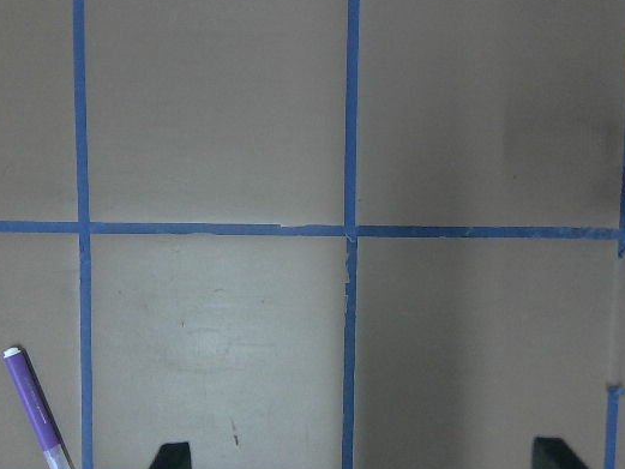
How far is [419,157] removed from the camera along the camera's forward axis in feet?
1.630

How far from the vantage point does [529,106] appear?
1.617ft

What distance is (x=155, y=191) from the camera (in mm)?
503

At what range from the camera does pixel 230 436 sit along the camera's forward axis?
0.511 m

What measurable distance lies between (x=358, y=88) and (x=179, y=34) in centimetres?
16.4

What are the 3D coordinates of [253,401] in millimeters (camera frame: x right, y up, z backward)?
(-54, -154, -509)

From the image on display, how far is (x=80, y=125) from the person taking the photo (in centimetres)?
50.2

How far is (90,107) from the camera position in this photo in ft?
1.643

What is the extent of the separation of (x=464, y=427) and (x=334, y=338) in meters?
0.146

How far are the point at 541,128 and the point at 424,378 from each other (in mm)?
247

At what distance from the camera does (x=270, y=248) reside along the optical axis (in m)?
0.503

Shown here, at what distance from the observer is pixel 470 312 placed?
50.2cm

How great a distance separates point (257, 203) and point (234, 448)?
0.228 m

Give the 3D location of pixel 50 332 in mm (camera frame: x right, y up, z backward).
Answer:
(-241, -91, -510)

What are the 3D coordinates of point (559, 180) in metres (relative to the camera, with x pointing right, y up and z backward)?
(0.219, 0.048, -0.495)

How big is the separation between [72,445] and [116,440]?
4.2 cm

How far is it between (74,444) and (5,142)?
285 mm

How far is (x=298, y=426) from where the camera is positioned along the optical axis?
0.509 metres
